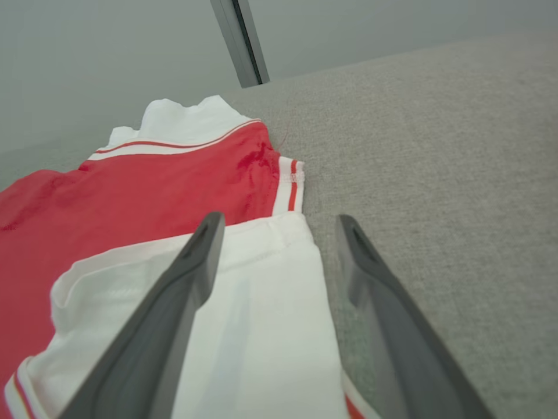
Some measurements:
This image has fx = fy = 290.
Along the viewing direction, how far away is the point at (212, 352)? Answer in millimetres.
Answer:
117 mm
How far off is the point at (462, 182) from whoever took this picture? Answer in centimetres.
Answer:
15 cm
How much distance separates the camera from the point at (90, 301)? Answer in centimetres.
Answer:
13 cm
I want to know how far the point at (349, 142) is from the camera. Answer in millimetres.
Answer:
195 mm
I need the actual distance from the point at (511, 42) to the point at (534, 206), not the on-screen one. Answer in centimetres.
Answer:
22 cm
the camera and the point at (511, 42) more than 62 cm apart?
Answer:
No
